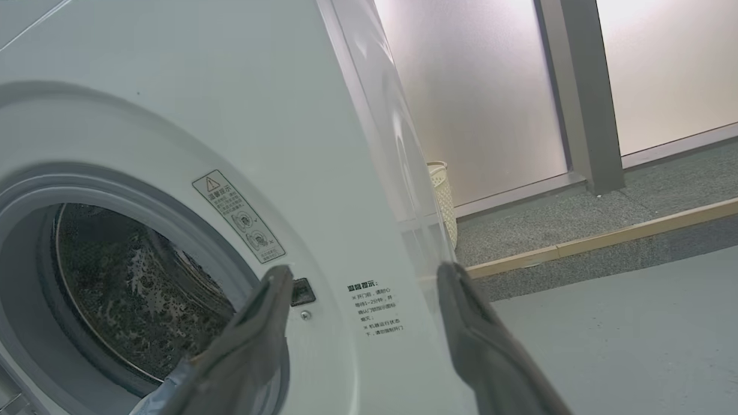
### Of point (560,31) and point (523,164), which lies nearer to the camera?
Point (560,31) is closer.

### How far off is point (127,163) from whoever took this picture? Round it.
Close to 28 centimeters.

### Which one's further back, point (560,162) or point (289,213)?
Point (560,162), I'd say.

### What's the range from the camera to point (498,7)? Round it.
101 centimeters.

